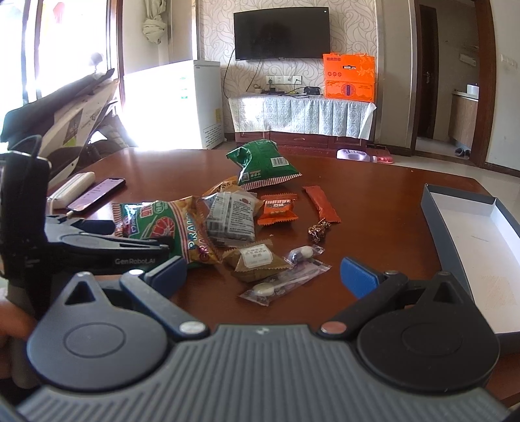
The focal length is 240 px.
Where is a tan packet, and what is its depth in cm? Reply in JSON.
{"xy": [257, 260], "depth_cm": 24.5}
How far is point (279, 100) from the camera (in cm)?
188.1
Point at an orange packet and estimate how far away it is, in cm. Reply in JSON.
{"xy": [278, 209], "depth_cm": 34.0}
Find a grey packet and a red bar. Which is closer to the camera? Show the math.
Grey packet: at (231, 217), depth ≈ 31.4 cm
Red bar: at (322, 203), depth ≈ 37.2 cm
Compare the depths: 31.4 < 37.2
Closer: grey packet
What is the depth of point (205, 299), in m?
0.228
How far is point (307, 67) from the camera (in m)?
2.061
